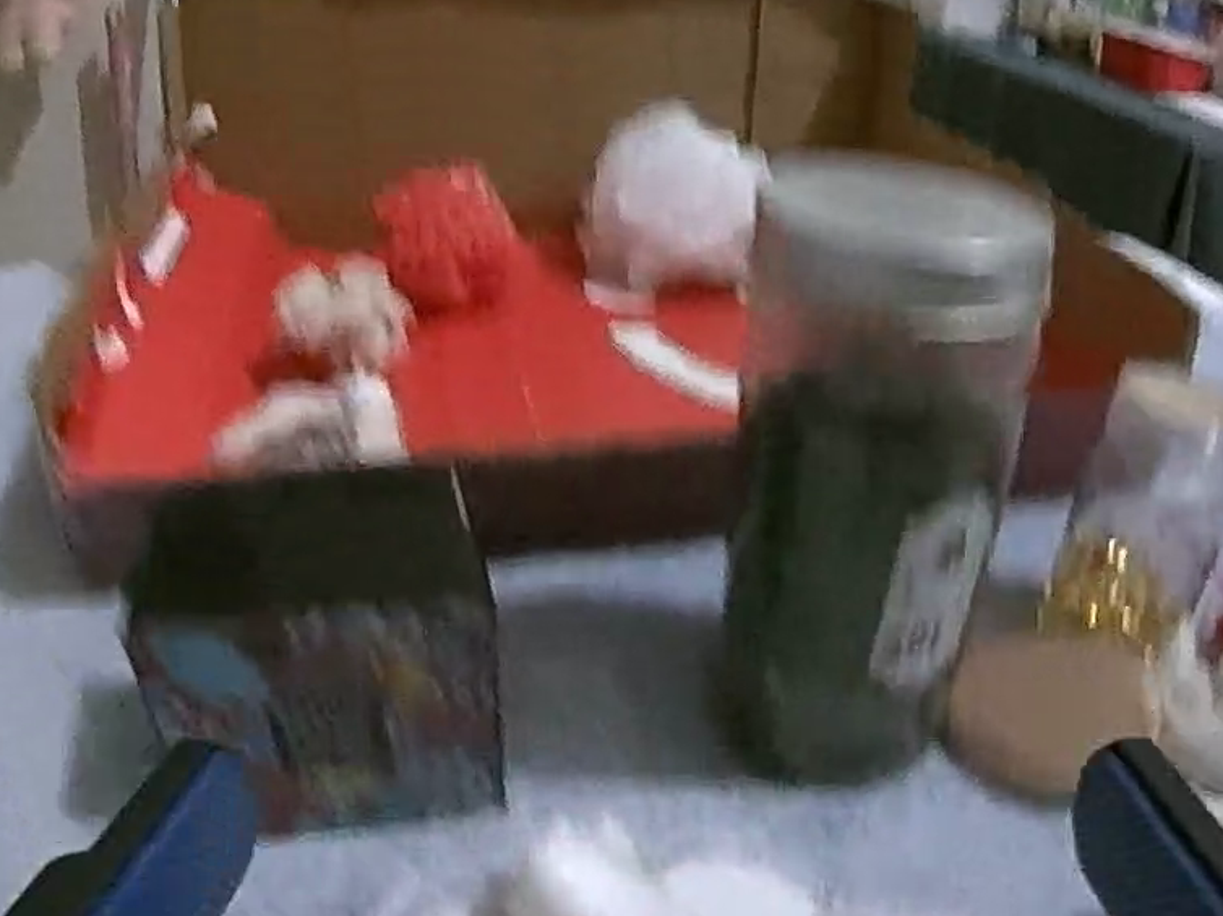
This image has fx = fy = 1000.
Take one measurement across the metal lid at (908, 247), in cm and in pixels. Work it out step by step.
Real span ~ 5.1 cm
Edge pixels: (760, 224), (1050, 270)
Span in pixels = sqrt((1050 - 760)**2 + (270 - 224)**2) = 294 px
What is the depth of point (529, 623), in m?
0.254
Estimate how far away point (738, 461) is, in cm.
20.4
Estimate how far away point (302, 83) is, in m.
0.421
